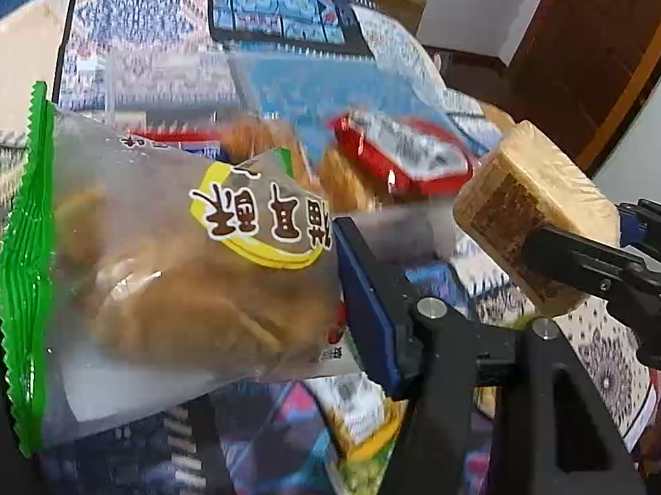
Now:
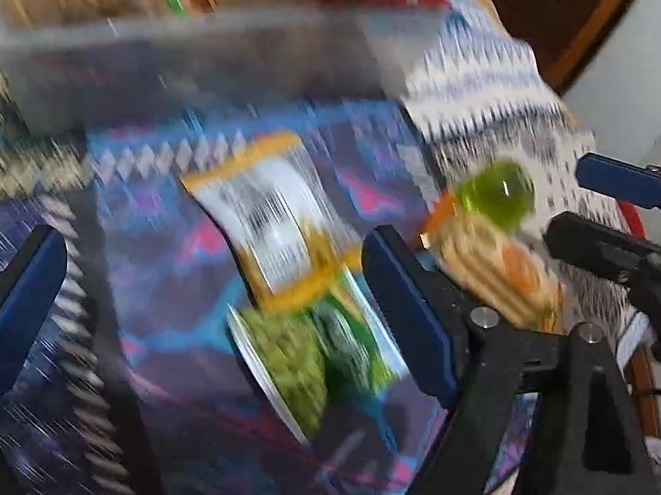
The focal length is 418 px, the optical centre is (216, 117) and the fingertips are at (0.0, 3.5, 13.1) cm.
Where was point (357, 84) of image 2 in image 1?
[415, 250]
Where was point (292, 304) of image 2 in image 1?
[372, 450]
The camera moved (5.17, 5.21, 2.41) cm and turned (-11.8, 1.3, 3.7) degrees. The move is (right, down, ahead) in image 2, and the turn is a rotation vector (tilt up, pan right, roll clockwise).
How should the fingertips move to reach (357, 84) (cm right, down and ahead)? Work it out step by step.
In image 1: (415, 250)
Lens distortion: too large to triangulate
Depth ≈ 25.8 cm
Right of the camera ≈ 9.1 cm
Down from the camera ≈ -2.1 cm
From the fingertips = (right, down, depth) - fingertips = (9.1, -2.1, 25.8) - (0.0, 3.5, 13.1) = (9.1, -5.6, 12.7) cm
If I closed now, would that point be between the fingertips? no
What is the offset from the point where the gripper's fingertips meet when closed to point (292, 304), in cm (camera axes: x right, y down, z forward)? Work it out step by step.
In image 1: (372, 450)
Lens distortion: too large to triangulate
Depth ≈ 15.6 cm
Right of the camera ≈ 3.1 cm
Down from the camera ≈ 7.6 cm
From the fingertips = (right, down, depth) - fingertips = (3.1, 7.6, 15.6) - (0.0, 3.5, 13.1) = (3.1, 4.1, 2.5) cm
If I closed now, would that point be between the fingertips? no
